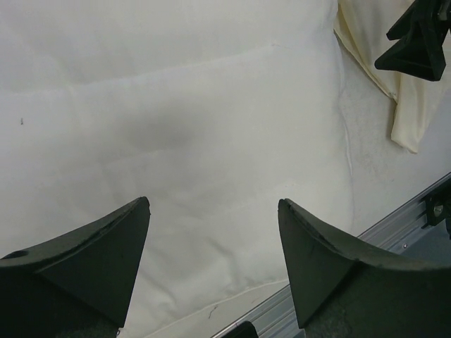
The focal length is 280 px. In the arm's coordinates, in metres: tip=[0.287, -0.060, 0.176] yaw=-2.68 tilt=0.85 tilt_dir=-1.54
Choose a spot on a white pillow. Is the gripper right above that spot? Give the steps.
White pillow: at (197, 120)
Where the gripper would land: (175, 181)
Offset right in the picture: about 0.017 m
Offset up in the picture: about 0.048 m
Picture right, in the arm's axes = (cos(yaw), sin(yaw)) = (cos(-2.68), sin(-2.68)) = (-0.895, -0.445)
Picture up, in the arm's axes = (-sin(yaw), cos(yaw)) = (0.445, -0.895)
Move = offset right * picture right + offset up * picture up = 0.017 * (-0.895, -0.445) + 0.048 * (0.445, -0.895) = (0.006, -0.051) m
Goal = tip + move = (0.287, -0.060) + (0.006, -0.051) = (0.293, -0.111) m
Distance to move = sqrt(0.006^2 + (-0.051)^2) = 0.051 m
Lined up (within 0.02 m)? 0.051 >= 0.02, so no
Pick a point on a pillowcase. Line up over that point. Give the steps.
Pillowcase: at (409, 113)
Where the gripper would land: (175, 181)
Offset right in the picture: about 0.392 m
Offset up in the picture: about 0.073 m
Picture right, in the arm's axes = (cos(yaw), sin(yaw)) = (cos(-2.68), sin(-2.68)) = (-0.895, -0.445)
Picture up, in the arm's axes = (-sin(yaw), cos(yaw)) = (0.445, -0.895)
Move = offset right * picture right + offset up * picture up = 0.392 * (-0.895, -0.445) + 0.073 * (0.445, -0.895) = (-0.318, -0.240) m
Goal = tip + move = (0.287, -0.060) + (-0.318, -0.240) = (-0.031, -0.300) m
Distance to move = sqrt((-0.318)^2 + (-0.240)^2) = 0.398 m
Already lined up (within 0.02 m)? 0.398 >= 0.02, so no
